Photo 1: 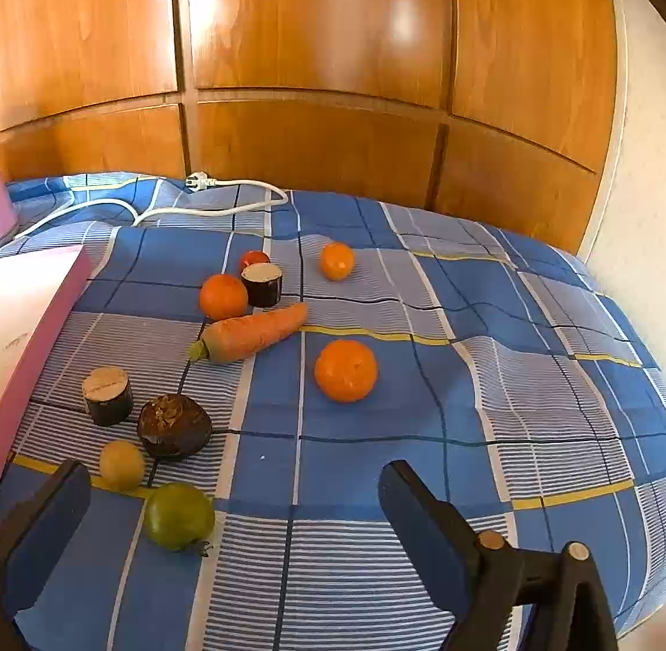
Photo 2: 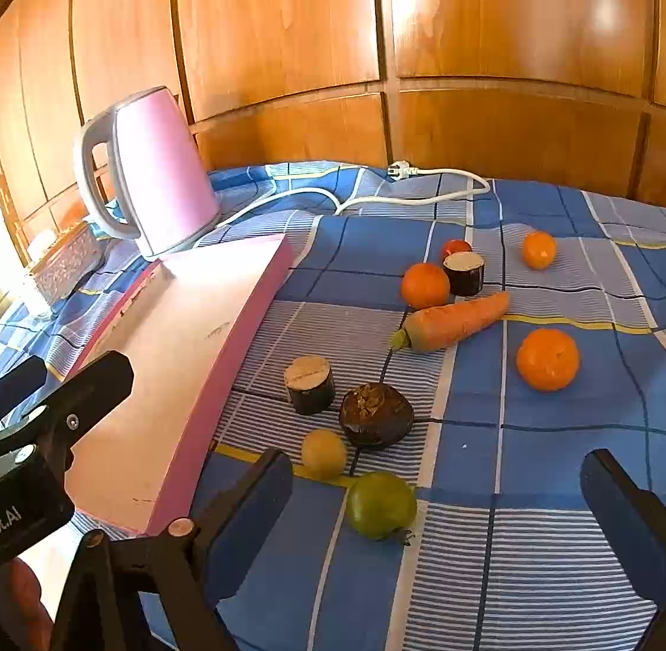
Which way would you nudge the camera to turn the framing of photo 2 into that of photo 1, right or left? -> Right
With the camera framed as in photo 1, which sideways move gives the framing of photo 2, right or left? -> Left
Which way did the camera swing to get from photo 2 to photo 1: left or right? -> Right
